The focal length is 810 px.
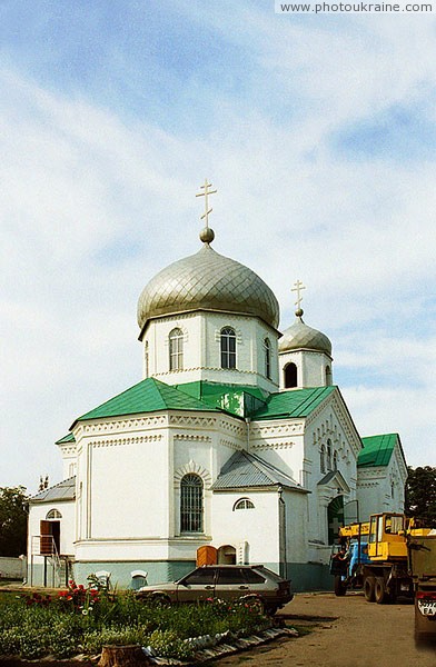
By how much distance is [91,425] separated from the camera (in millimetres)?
29016

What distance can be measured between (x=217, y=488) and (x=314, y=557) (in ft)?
15.3

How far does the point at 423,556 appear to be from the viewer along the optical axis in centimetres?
1280

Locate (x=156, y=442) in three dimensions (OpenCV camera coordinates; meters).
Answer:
(-2.13, 3.78, 28.02)

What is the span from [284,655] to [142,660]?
2.43m

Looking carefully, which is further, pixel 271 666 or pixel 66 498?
pixel 66 498

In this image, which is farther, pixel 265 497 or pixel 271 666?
pixel 265 497

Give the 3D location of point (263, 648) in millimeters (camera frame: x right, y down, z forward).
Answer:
(682, 4776, 12305)

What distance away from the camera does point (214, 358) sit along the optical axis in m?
32.5

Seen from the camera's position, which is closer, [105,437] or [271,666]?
[271,666]

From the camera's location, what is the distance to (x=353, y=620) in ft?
54.2

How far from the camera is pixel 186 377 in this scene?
1278 inches

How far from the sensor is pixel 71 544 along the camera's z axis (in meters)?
31.1

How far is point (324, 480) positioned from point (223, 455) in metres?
4.84

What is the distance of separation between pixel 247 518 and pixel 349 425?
10.9m

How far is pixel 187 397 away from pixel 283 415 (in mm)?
3878

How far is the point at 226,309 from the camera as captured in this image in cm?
3281

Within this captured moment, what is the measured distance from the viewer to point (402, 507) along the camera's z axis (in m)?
42.8

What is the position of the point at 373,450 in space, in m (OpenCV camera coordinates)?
(7.88, 5.96, 41.25)

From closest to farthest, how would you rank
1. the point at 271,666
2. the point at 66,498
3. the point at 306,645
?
the point at 271,666, the point at 306,645, the point at 66,498

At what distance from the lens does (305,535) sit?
2892cm

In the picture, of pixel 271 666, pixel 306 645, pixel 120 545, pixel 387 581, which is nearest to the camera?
pixel 271 666

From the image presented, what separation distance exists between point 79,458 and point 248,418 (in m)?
6.55
